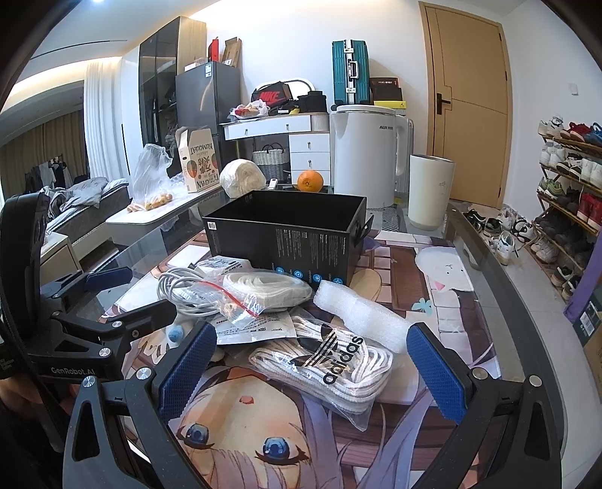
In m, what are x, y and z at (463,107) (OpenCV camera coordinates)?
(1.424, -1.444, 1.459)

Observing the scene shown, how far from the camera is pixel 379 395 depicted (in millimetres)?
143

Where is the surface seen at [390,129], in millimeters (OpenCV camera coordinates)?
(161, -269, 402)

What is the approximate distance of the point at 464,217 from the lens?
0.443 m

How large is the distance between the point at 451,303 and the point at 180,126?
2.594m

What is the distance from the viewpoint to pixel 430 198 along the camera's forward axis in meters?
0.344

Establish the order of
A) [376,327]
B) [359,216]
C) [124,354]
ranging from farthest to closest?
[359,216] > [376,327] > [124,354]

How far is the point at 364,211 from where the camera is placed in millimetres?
293

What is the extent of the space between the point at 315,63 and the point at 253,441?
2486 millimetres

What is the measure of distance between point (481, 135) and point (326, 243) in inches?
95.16

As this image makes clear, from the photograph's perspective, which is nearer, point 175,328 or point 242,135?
point 175,328

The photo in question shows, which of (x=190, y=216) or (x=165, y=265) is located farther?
(x=190, y=216)

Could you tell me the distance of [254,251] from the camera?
249 millimetres

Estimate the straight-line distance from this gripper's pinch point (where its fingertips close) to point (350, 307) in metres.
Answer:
0.056

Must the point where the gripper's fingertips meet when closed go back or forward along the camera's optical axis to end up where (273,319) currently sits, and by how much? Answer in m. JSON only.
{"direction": "forward", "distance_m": 0.055}

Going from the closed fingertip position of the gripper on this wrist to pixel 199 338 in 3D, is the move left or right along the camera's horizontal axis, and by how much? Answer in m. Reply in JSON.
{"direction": "left", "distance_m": 0.050}

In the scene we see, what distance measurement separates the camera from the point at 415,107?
1.630 metres

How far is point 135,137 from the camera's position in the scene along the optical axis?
2032 millimetres

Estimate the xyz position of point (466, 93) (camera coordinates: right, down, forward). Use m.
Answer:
(1.450, -1.573, 1.363)

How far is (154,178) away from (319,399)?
1220 millimetres

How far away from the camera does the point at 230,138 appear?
182.9cm

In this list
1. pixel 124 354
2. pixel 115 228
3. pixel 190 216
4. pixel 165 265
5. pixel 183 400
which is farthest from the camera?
pixel 115 228

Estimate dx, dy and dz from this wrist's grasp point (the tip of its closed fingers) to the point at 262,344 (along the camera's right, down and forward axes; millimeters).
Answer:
(-39, 27, 36)

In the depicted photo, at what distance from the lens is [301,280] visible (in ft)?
0.776

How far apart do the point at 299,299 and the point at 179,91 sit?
2570 millimetres

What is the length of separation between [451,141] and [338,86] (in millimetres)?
1185

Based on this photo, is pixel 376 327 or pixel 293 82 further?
pixel 293 82
